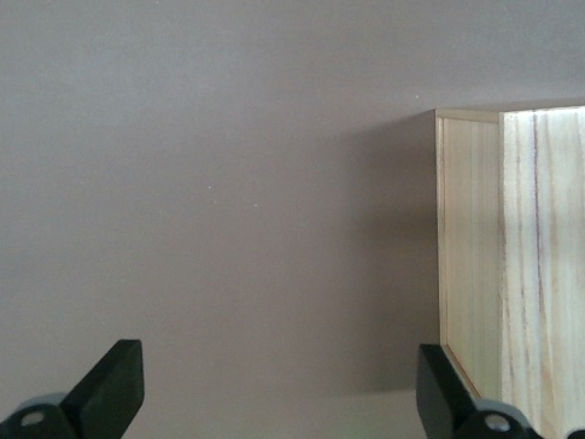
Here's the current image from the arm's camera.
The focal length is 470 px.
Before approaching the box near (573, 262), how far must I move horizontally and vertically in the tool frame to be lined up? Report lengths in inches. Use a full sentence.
In the gripper's frame, pointing the fingers straight at the box near (573, 262) calls for a shift of 10 inches right and 1 inch down.

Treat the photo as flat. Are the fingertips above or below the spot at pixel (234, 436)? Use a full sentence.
In the photo, the fingertips are above the spot at pixel (234, 436).

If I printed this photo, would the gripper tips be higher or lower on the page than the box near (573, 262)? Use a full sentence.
The gripper tips are lower in the photo.

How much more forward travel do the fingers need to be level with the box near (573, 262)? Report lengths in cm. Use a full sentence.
For the fingertips to be even with the box near (573, 262), the arm must advance 27 centimeters.

